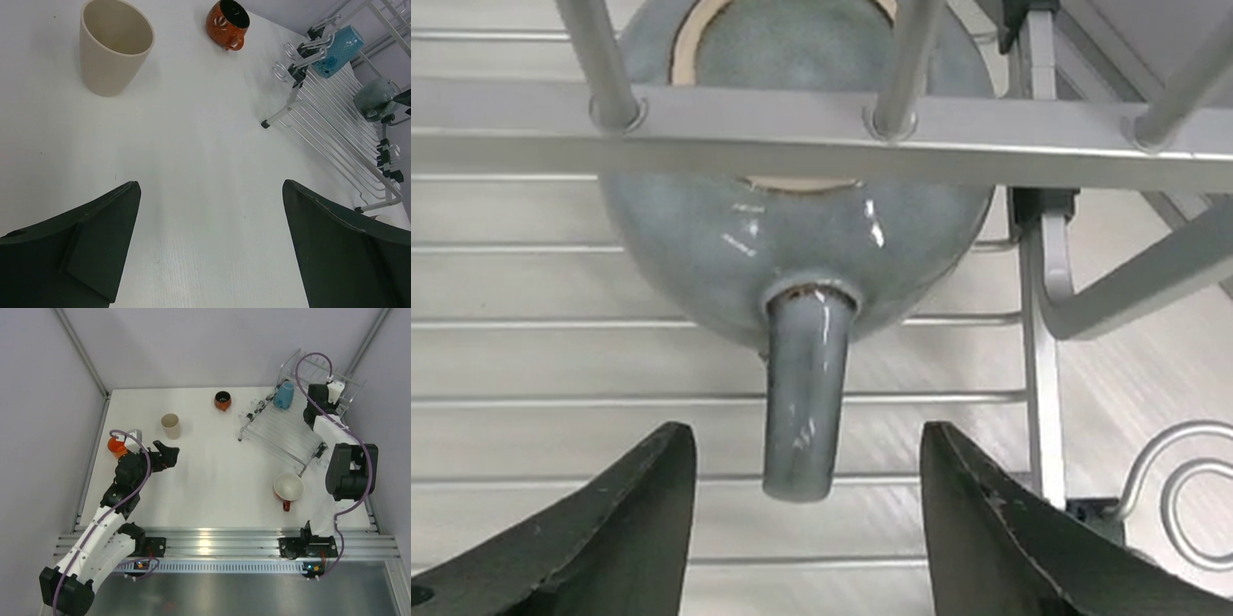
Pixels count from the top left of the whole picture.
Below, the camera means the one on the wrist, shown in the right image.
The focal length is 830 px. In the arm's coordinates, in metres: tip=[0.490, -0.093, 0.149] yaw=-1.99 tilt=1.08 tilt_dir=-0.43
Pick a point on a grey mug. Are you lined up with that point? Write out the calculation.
Grey mug: pixel (764, 247)
Going straight down, the gripper lands at: (803, 448)
Offset right in the picture ≈ -0.009 m
Offset up in the picture ≈ 0.040 m
Picture right, in the arm's axes = (cos(yaw), sin(yaw)) = (cos(-1.99), sin(-1.99)) = (-0.407, -0.913)
Picture up, in the arm's axes = (-sin(yaw), cos(yaw)) = (0.913, -0.407)
Move = offset right × picture right + offset up × picture up = -0.009 × (-0.407, -0.913) + 0.040 × (0.913, -0.407) = (0.040, -0.008) m
Goal = tip + move = (0.490, -0.093) + (0.040, -0.008) = (0.530, -0.101) m
Length of the move = √(0.040² + (-0.008)²) = 0.041 m
Lined up (within 0.02 m)? 0.041 ≥ 0.02, so no
